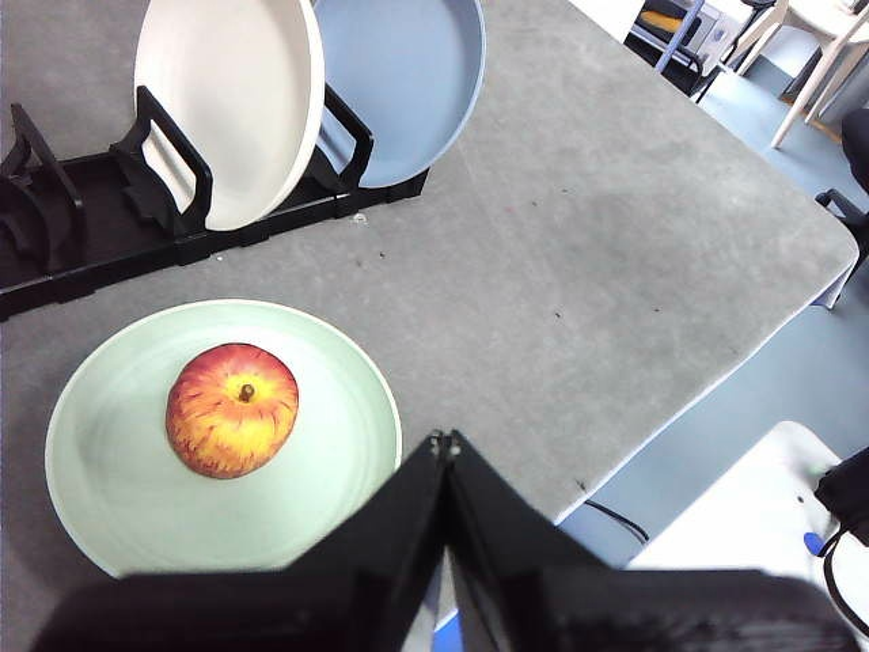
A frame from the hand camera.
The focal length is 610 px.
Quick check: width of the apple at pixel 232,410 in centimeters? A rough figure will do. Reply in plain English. Approximately 7 cm.
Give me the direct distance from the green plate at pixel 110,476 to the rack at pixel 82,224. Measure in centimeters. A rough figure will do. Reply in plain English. That's roughly 16 cm.
